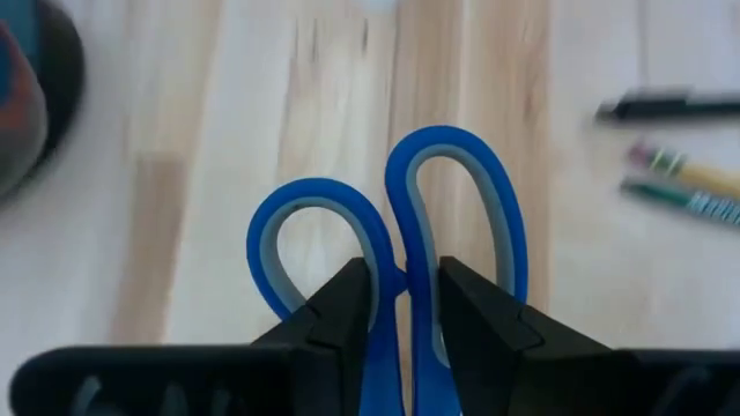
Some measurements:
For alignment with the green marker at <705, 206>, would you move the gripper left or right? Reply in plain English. Right, no doubt.
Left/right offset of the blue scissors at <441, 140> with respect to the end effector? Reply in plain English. Maybe 7 millimetres right.
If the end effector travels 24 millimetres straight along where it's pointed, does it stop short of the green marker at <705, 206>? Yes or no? Yes
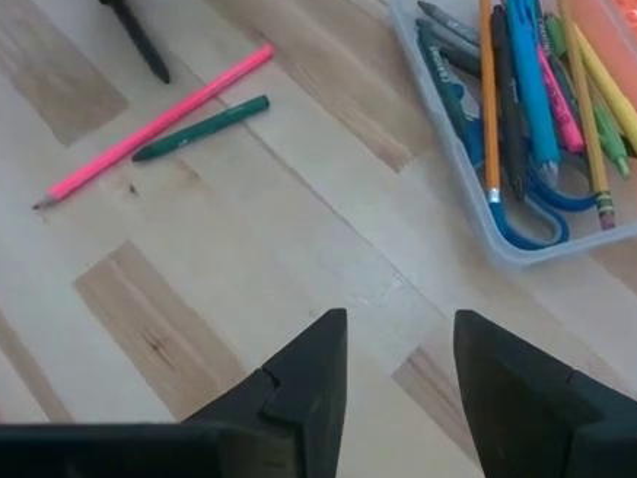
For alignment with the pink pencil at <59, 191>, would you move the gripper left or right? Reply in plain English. Left, no doubt.
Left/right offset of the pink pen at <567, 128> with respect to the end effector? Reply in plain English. Maybe 109 millimetres right.
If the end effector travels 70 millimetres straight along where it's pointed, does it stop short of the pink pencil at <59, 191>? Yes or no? Yes
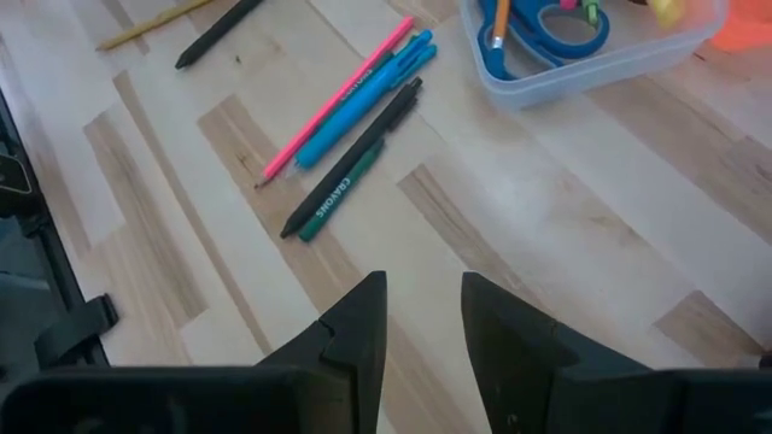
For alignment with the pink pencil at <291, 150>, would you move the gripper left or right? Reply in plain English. Left, no doubt.
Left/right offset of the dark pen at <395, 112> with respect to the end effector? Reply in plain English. Maybe 5 millimetres left.
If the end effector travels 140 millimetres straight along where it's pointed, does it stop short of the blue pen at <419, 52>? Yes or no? Yes
